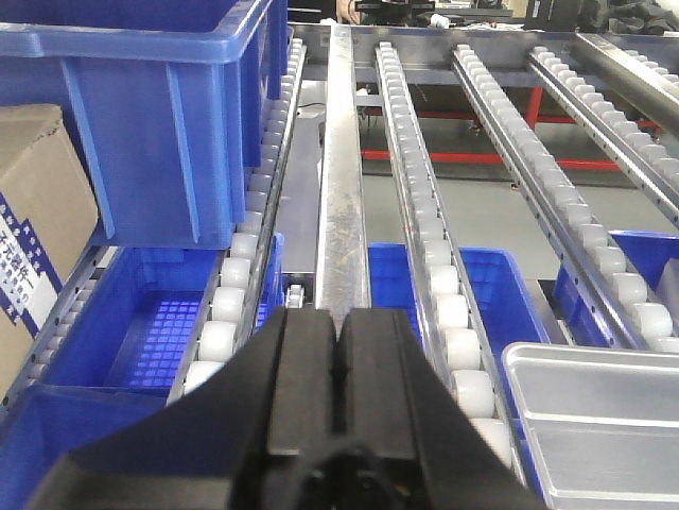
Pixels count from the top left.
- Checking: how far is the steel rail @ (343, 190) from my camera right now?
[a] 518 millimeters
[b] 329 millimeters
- a
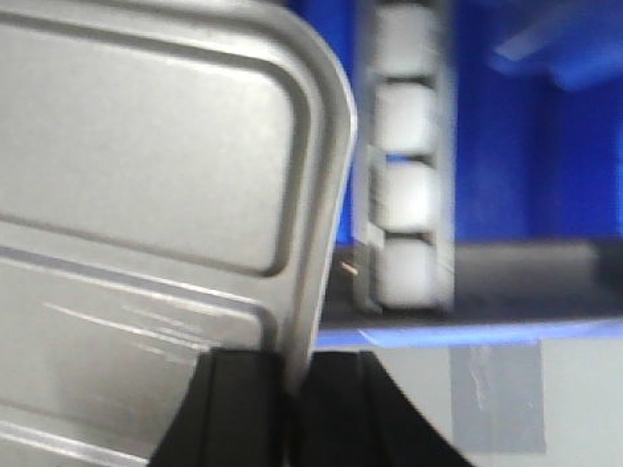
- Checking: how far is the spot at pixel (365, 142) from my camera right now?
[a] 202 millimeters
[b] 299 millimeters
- b
